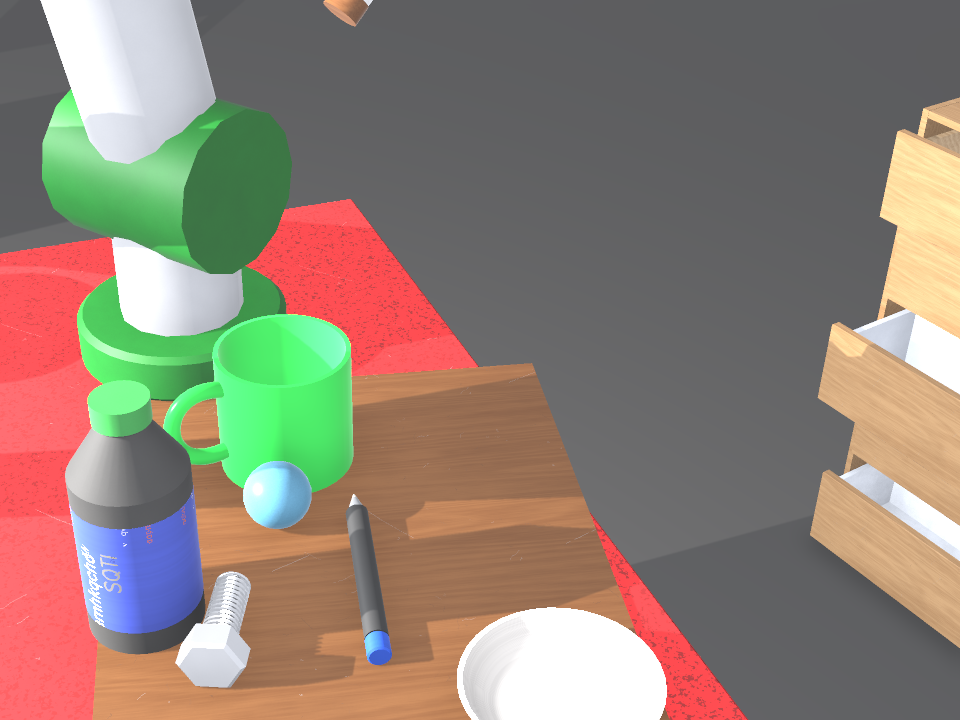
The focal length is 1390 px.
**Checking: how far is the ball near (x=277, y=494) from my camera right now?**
Around 79.5 centimeters.

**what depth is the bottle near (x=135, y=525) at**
Around 68.5 centimeters.

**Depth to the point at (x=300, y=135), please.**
Around 311.9 centimeters.

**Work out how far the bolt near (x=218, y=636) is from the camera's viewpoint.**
Around 70.0 centimeters.

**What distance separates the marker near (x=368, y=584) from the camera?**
Around 76.2 centimeters.

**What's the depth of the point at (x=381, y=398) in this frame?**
Around 93.7 centimeters.

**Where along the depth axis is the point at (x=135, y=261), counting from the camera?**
Around 90.3 centimeters.

